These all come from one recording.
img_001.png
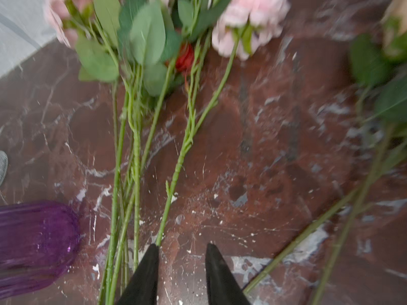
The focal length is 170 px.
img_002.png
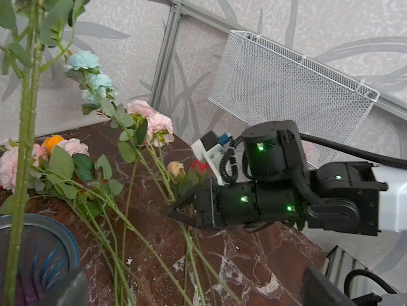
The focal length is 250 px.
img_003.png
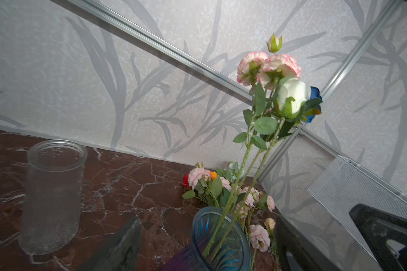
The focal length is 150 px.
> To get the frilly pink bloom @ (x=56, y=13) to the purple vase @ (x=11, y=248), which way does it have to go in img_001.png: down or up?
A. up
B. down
B.
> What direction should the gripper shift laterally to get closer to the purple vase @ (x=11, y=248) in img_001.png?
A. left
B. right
A.
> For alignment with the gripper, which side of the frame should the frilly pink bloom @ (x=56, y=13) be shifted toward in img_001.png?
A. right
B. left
A.
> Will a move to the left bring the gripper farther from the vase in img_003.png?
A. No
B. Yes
B.
